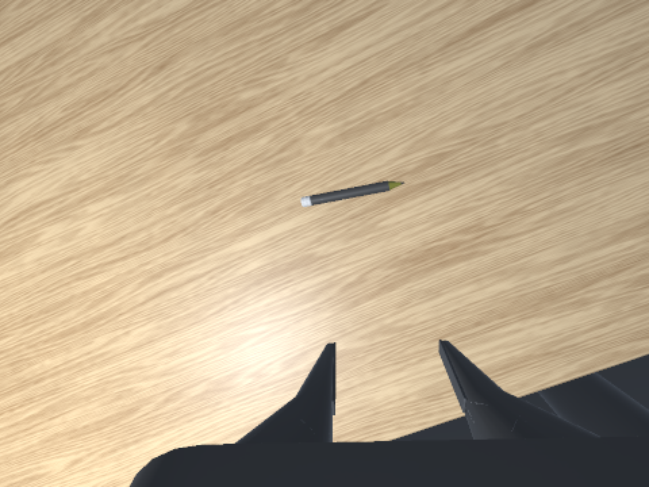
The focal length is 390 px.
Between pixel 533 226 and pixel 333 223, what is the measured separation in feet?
0.684

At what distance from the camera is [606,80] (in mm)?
384

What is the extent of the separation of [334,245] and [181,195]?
7.58 inches

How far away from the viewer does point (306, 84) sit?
0.440 meters

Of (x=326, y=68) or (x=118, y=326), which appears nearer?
(x=326, y=68)

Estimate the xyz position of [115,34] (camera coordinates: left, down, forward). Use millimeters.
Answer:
(251, -252, 482)

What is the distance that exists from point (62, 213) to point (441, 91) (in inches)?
18.73

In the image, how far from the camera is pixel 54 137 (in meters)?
0.502

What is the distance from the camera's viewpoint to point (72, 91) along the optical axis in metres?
0.495

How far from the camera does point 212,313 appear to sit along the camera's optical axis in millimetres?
469

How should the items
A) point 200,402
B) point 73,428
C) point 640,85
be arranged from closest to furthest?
point 640,85
point 200,402
point 73,428

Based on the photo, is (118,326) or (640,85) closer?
(640,85)

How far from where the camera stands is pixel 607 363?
0.391 m

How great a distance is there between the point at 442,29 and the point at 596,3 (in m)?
0.148

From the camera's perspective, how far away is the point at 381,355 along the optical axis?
0.434 metres

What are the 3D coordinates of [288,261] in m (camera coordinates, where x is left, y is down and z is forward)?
(0.040, 0.021, 0.450)

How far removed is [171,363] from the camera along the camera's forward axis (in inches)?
18.95
